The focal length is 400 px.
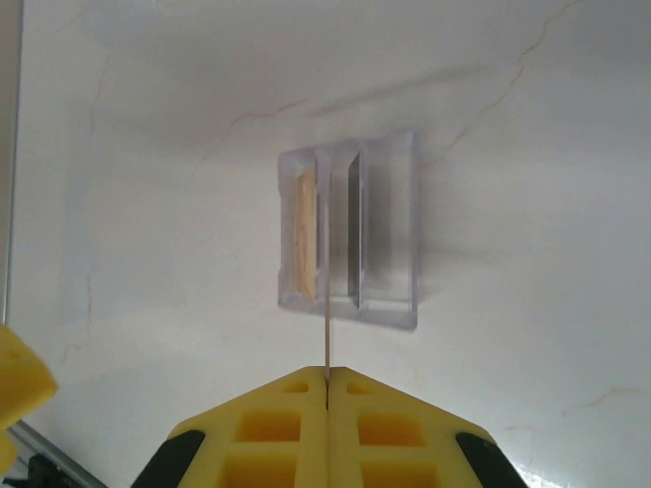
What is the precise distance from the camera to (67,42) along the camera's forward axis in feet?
1.560

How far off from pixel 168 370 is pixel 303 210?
22.2 cm

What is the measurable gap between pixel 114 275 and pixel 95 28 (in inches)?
10.94

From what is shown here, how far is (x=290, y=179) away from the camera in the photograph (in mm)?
313

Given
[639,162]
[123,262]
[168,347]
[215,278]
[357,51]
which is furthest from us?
[123,262]

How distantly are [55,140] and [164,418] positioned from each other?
36.3 cm

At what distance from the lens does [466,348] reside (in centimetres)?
24.8

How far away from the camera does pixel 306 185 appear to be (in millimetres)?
305

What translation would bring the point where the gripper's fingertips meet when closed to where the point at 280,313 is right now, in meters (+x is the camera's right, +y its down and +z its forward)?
(-0.036, 0.022, 0.227)

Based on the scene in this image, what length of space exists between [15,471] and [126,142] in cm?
50.6

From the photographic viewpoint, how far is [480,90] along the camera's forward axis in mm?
241

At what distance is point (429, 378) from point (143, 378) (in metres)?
0.303

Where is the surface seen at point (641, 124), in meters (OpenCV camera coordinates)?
(0.162, -0.061, 0.201)

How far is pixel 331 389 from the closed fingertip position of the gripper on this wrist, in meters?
0.017

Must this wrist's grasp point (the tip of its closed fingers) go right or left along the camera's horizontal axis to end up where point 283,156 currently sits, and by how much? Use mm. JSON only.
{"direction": "left", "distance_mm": 33}

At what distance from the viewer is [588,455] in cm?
21.6

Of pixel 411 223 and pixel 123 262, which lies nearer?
pixel 411 223

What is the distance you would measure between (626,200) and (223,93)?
30.3 cm

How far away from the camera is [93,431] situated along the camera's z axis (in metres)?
0.464

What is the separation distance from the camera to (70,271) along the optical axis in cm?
48.1

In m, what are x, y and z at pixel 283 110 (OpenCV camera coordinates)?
(-0.032, -0.106, 0.315)

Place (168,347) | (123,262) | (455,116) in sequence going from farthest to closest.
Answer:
(123,262)
(168,347)
(455,116)

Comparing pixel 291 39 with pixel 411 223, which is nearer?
pixel 411 223

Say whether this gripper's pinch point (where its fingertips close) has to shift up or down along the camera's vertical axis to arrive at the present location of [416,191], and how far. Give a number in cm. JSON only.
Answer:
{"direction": "up", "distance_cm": 6.8}

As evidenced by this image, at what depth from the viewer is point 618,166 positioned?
20.6 centimetres

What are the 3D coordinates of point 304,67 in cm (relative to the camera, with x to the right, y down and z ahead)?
(-1.4, -13.5, 30.4)

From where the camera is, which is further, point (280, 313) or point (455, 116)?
point (280, 313)
